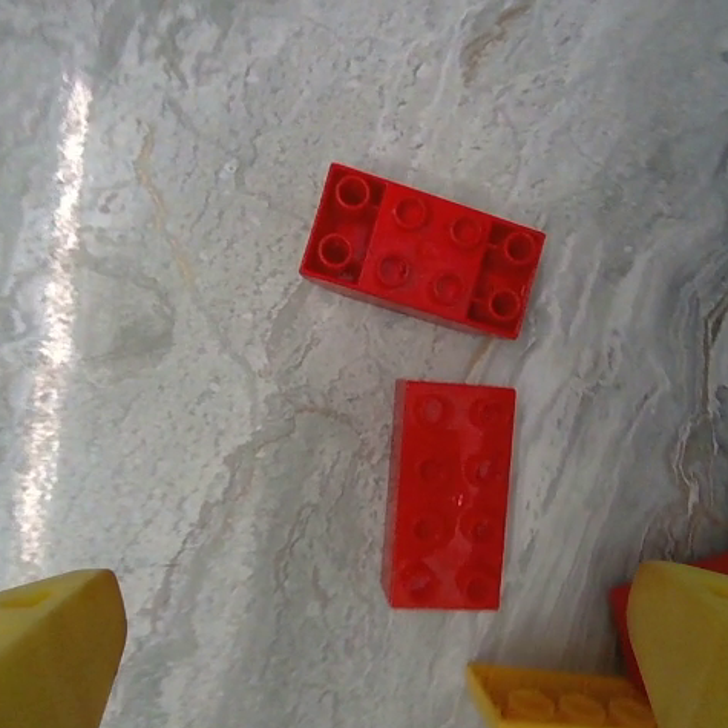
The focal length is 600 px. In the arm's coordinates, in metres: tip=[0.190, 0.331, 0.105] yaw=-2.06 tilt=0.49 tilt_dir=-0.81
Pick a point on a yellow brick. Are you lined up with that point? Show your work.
Yellow brick: pixel (554, 705)
Spot straight below the gripper: (327, 493)
Error right in the picture ≈ 0.064 m
Error up in the picture ≈ -0.062 m
Picture right, in the arm's axes = (cos(yaw), sin(yaw)) = (cos(-2.06), sin(-2.06)) = (-0.470, -0.883)
Picture up, in the arm's axes = (-sin(yaw), cos(yaw)) = (0.883, -0.470)
Move = error right × picture right + error up × picture up = 0.064 × (-0.470, -0.883) + (-0.062) × (0.883, -0.470) = (-0.085, -0.027) m
New position = tip + move = (0.190, 0.331) + (-0.085, -0.027) = (0.105, 0.304) m
Length of the move = √((-0.085)² + (-0.027)²) = 0.089 m
Lined up (within 0.02 m)? 0.089 ≥ 0.02, so no
